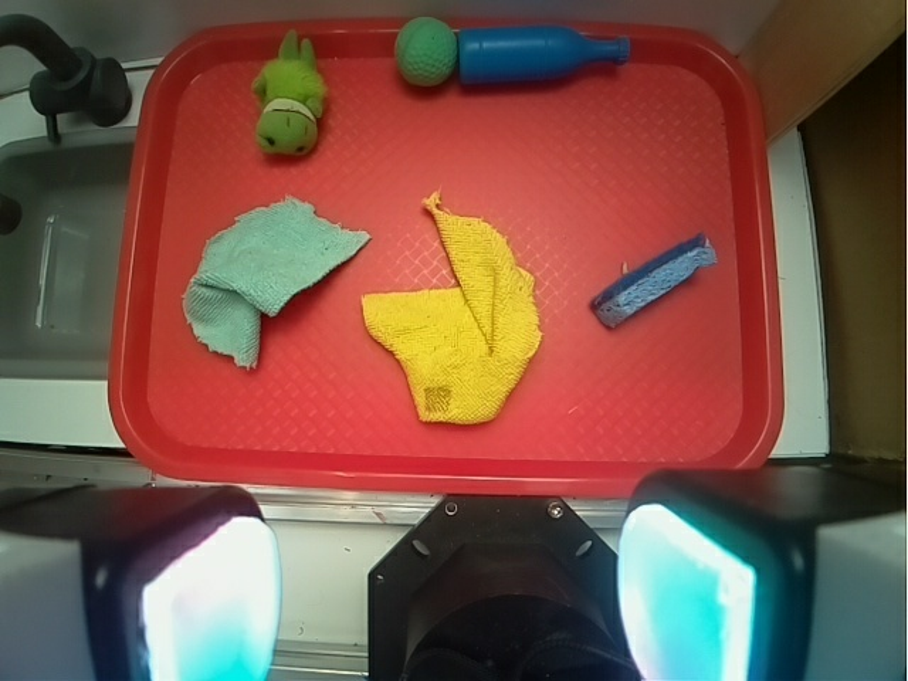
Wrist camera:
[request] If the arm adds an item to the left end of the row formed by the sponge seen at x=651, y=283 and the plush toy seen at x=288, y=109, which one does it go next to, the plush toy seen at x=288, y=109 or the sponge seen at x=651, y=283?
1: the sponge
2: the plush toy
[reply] 2
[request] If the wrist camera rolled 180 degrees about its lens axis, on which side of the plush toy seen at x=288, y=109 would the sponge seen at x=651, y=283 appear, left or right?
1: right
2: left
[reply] 2
